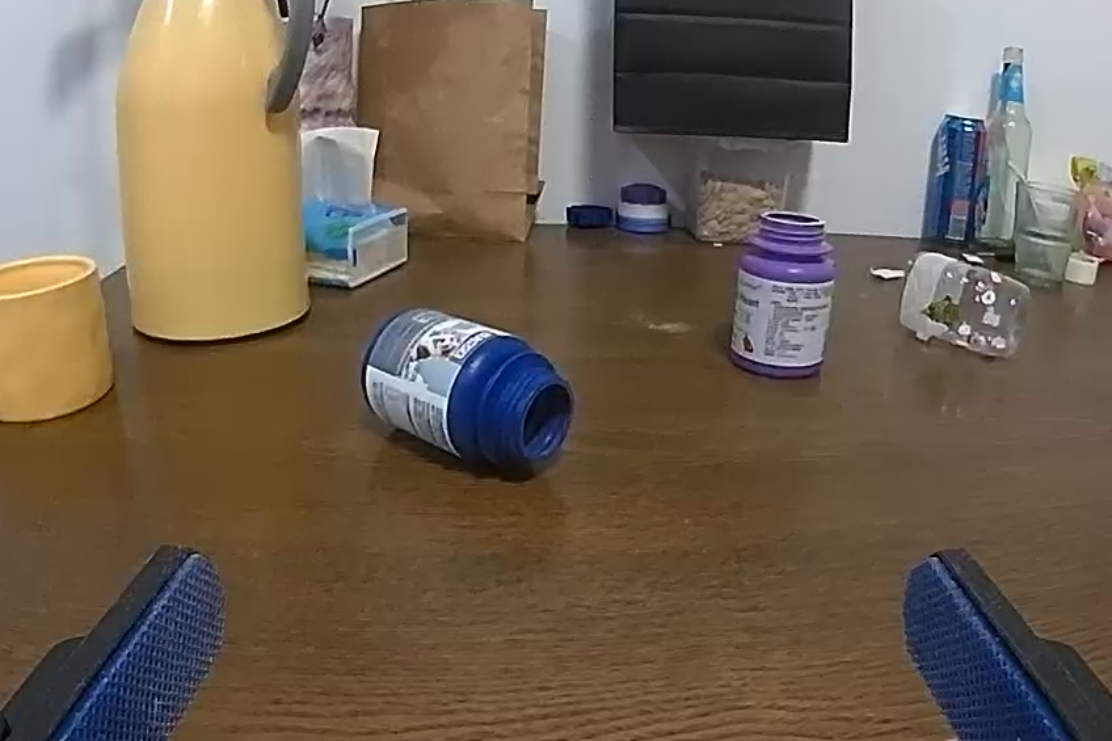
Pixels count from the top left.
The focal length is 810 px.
the purple bottle breadth ... 6 cm
closest to lens, the purple bottle or the brown paper bag at <446, 72> ... The purple bottle
deeper object, the yellow jug vs the black bag at <731, 37> ... The black bag
